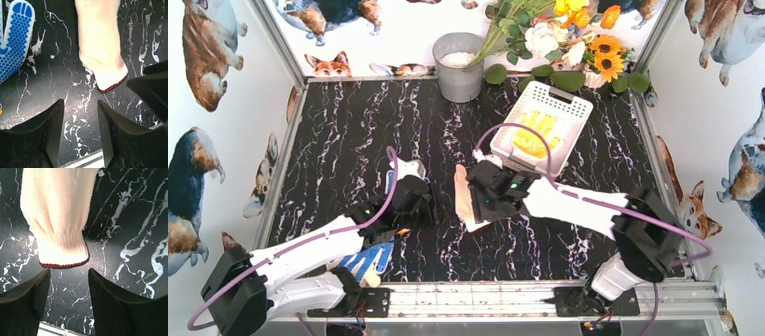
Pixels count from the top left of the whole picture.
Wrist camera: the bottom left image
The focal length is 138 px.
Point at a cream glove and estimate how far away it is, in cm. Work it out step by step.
Location: (57, 213)
Opposite edges: (22, 213), (87, 219)
Span in the image = sqrt((87 - 22)^2 + (219 - 213)^2) = 65 px
Actual span ≈ 7.7 cm
Depth = focal length * actual span / span in the image = 138 * 7.7 / 65 = 16.3 cm
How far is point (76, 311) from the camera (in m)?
0.23
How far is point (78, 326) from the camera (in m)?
0.25
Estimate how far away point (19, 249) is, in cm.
20.0
